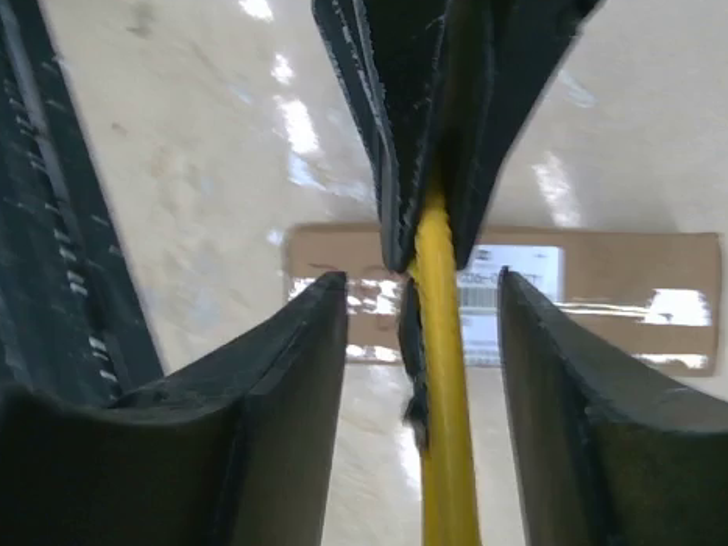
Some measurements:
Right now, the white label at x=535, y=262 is 18.2 cm from the gripper tips.
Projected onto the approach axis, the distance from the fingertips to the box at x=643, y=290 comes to 8.8 cm.
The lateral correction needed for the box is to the right.
